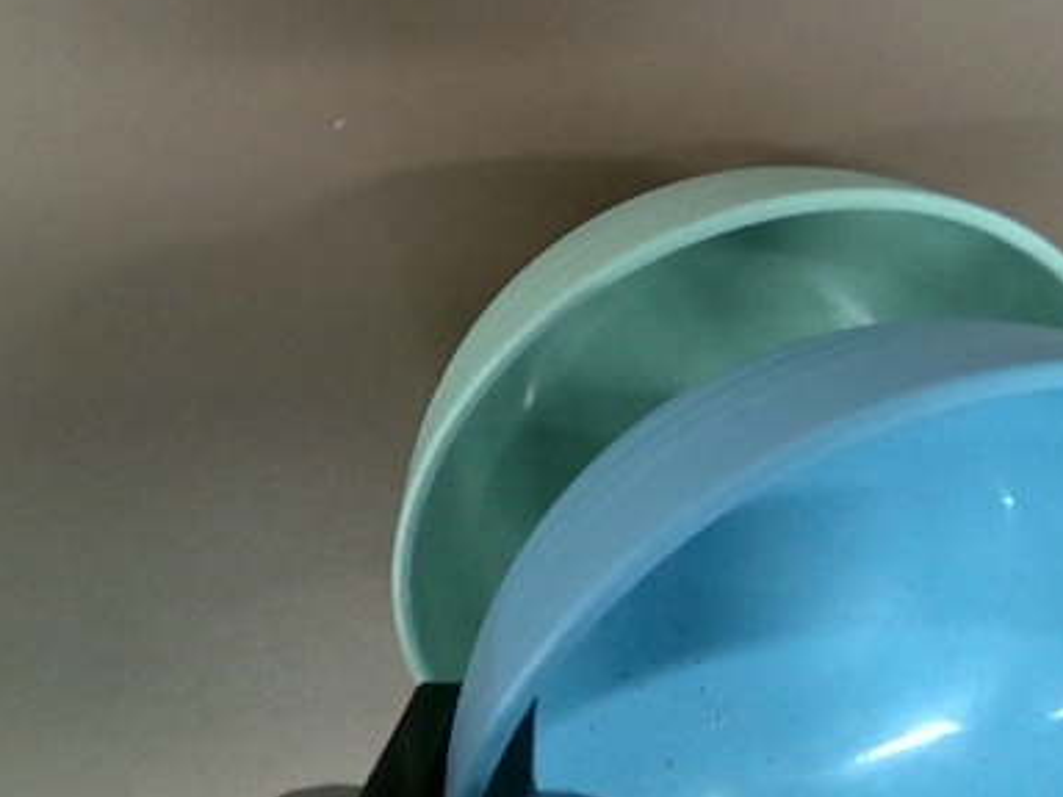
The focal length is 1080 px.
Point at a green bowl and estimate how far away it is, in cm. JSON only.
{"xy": [566, 399], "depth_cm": 22.6}
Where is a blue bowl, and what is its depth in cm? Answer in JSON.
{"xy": [967, 637], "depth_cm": 17.8}
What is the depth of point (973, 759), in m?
0.177
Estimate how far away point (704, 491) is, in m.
0.119
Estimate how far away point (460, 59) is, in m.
0.199
